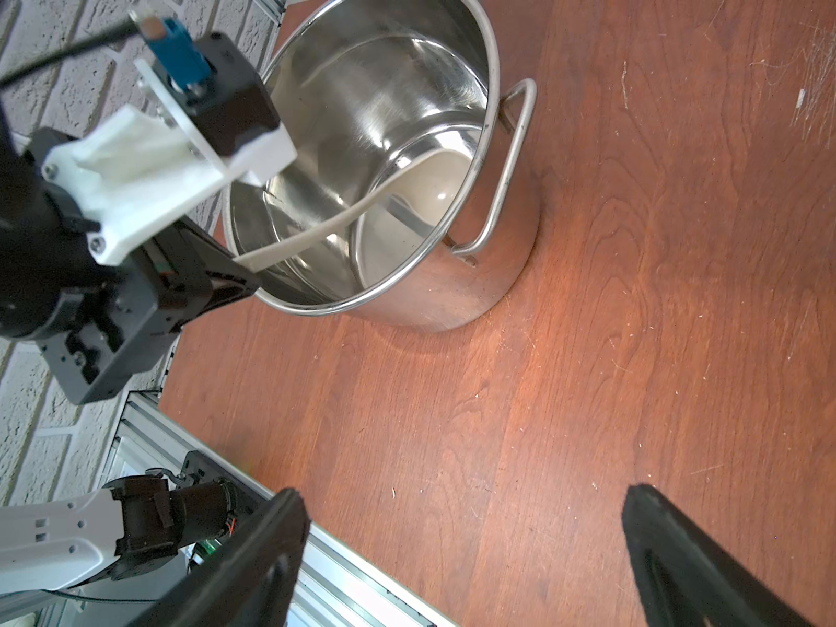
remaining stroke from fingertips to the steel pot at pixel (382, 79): 37.3 centimetres.
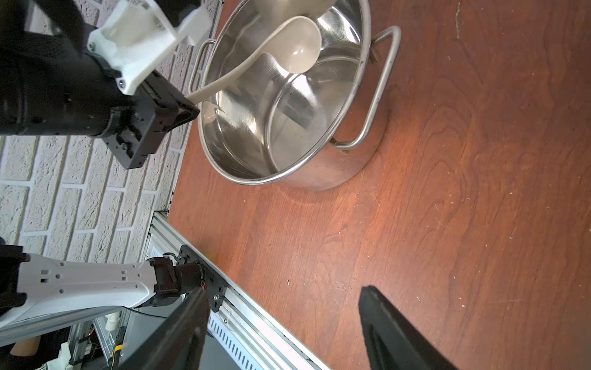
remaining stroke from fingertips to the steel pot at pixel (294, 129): 35.7 centimetres.
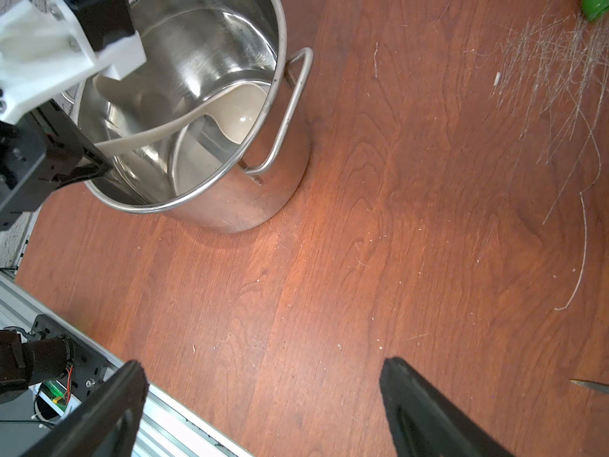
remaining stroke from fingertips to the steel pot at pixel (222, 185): 17.1 centimetres.
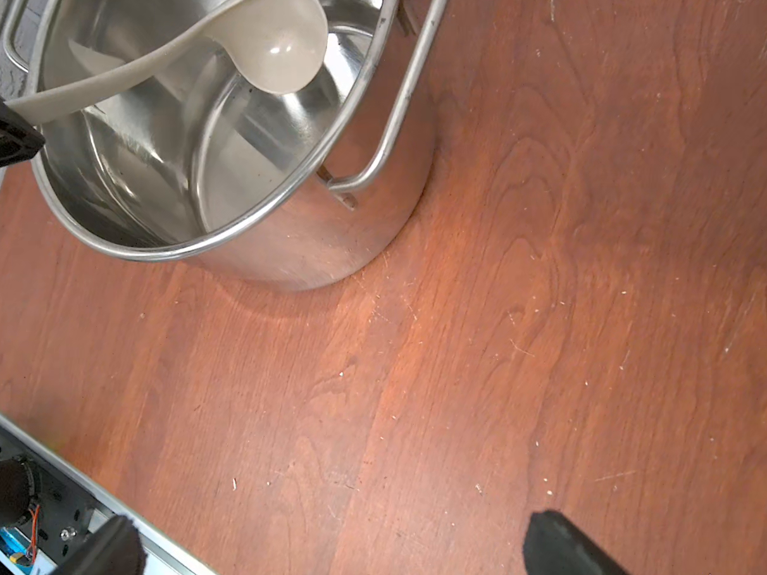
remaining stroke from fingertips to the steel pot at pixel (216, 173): 36.9 centimetres.
